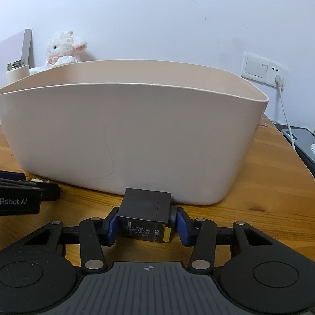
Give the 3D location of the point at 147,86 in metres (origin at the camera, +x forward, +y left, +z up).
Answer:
(0.102, 0.005, 0.043)

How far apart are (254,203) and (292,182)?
0.107 m

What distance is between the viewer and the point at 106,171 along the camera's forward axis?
0.505ft

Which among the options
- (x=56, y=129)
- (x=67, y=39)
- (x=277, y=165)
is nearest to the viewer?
(x=56, y=129)

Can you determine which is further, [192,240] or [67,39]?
[67,39]

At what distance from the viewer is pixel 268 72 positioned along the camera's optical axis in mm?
480

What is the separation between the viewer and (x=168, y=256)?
0.436 feet

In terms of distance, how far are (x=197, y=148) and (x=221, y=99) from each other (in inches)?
1.54

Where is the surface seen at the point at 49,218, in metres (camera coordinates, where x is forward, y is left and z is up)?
(0.152, 0.109, -0.060)

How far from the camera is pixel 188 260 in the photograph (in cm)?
13.0

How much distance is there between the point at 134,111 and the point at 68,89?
0.164 feet

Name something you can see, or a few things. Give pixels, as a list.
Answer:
- cable (281, 96)

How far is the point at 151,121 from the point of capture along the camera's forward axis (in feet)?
0.386

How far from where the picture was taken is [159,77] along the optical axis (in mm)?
285

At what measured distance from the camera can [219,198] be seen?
6.66 inches

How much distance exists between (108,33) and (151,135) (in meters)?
0.563

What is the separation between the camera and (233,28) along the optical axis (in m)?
0.425

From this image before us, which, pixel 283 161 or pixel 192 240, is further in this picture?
pixel 283 161
